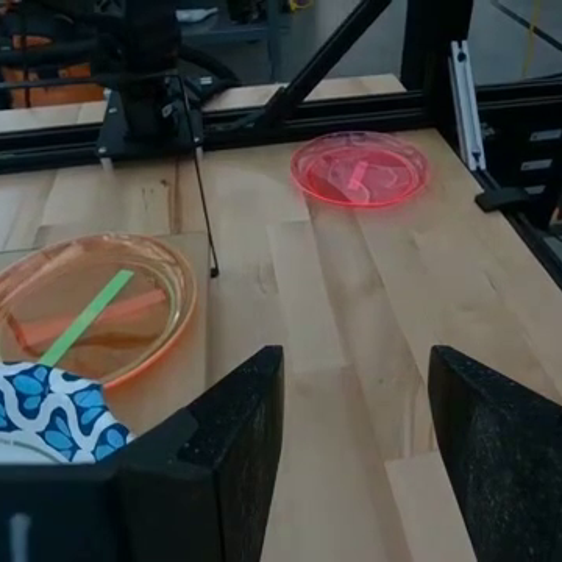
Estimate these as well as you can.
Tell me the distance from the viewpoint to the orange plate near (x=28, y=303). 360 millimetres
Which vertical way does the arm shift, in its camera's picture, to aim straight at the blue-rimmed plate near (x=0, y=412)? down
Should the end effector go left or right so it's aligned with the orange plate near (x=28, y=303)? left
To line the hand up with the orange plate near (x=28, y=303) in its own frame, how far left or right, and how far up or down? left: 219 millimetres, then down: 80 millimetres
